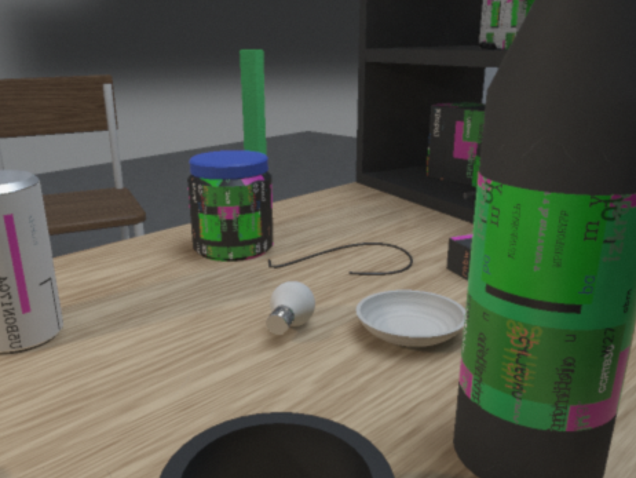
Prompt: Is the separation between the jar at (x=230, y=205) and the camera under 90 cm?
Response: Yes

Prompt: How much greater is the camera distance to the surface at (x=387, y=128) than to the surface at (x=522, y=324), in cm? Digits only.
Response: 64.3

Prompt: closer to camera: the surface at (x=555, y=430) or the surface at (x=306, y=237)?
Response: surface at (x=555, y=430)

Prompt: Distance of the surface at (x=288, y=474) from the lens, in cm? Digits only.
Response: 27.6

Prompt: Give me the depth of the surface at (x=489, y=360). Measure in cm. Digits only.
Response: 28.5

